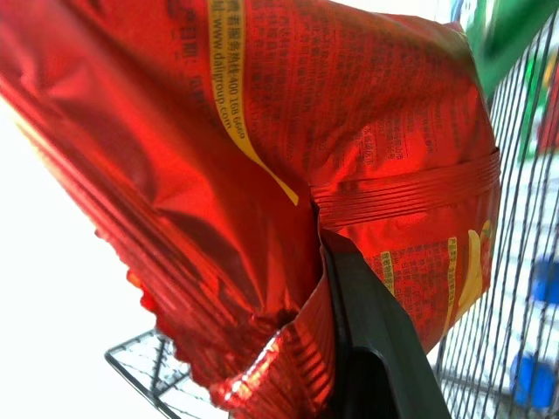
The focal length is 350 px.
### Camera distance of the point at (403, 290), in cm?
11.2 centimetres

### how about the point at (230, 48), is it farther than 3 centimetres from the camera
Yes

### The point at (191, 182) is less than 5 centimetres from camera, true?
No

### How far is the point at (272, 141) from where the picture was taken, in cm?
8.3 centimetres

